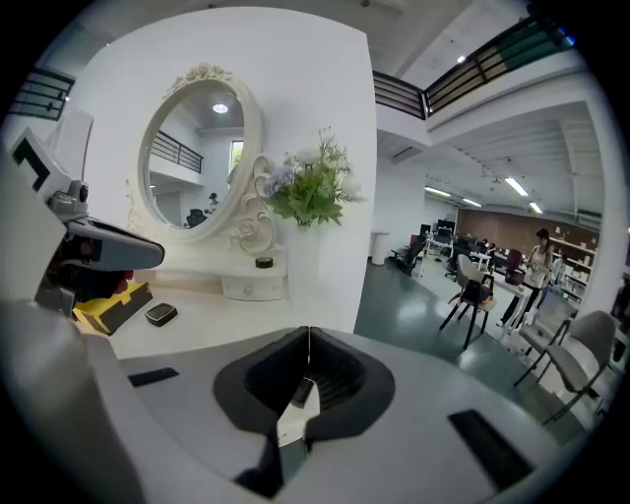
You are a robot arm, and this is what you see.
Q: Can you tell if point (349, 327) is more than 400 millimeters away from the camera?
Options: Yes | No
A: Yes
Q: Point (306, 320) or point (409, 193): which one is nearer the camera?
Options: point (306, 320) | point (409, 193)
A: point (306, 320)
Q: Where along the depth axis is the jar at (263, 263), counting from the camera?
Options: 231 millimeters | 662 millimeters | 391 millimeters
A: 391 millimeters
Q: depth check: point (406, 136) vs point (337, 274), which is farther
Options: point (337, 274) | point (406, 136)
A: point (406, 136)
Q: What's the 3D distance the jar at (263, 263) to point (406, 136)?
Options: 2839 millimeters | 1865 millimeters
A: 2839 millimeters
